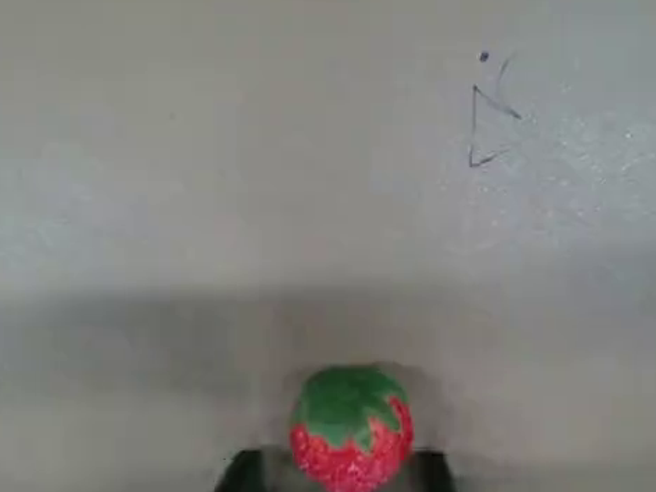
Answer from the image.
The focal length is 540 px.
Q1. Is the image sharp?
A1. No, it's somewhat blurry.

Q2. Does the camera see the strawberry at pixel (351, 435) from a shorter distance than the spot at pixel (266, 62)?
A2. yes

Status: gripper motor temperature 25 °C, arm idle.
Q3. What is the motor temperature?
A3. 25 °C

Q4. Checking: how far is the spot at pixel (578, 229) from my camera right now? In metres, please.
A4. The spot at pixel (578, 229) appears at a camera distance of 0.146m.

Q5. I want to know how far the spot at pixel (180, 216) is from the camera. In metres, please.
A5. In camera coordinates, the spot at pixel (180, 216) has a depth of 0.159m.

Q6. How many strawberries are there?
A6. There is one strawberry.

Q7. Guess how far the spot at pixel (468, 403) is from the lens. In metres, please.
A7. The camera is separated from the spot at pixel (468, 403) by 0.149m.

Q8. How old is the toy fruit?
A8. Can't tell from the photo.

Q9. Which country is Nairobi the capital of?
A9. Kenya

